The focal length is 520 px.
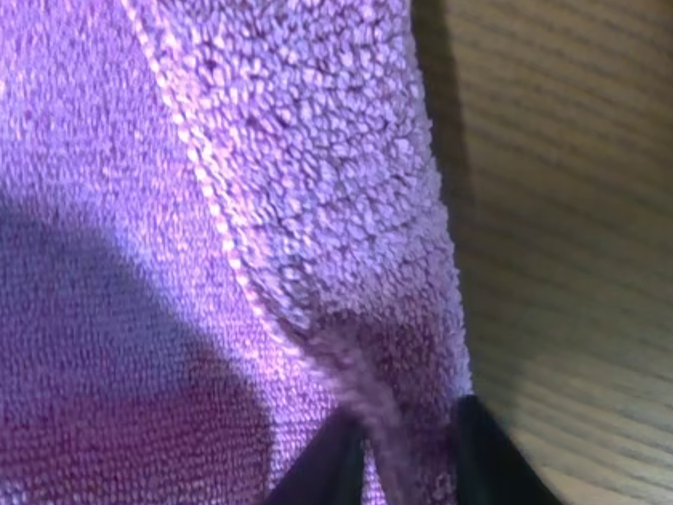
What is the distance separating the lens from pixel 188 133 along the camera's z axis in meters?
0.091

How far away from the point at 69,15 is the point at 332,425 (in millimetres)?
79

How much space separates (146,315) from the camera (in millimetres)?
104

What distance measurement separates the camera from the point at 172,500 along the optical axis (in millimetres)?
108

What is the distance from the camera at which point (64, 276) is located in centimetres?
10.2

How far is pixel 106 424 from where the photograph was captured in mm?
106

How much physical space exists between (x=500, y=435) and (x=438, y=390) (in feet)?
0.069

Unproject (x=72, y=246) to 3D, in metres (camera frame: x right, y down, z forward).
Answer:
(-0.048, -0.001, 0.101)

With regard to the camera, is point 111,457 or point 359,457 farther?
point 111,457

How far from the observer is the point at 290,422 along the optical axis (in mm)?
107

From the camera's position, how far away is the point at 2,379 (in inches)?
4.09

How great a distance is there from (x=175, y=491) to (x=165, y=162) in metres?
0.064

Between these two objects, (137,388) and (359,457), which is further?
(137,388)

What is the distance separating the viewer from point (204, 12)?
8.3 centimetres

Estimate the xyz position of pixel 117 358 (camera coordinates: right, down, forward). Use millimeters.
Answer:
(-41, 20, 105)

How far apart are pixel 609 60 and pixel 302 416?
0.091 metres

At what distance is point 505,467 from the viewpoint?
64mm

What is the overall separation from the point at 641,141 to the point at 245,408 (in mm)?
94

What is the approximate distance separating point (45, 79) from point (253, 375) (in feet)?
0.210

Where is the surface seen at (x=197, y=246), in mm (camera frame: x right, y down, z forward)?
(-25, -1, 100)
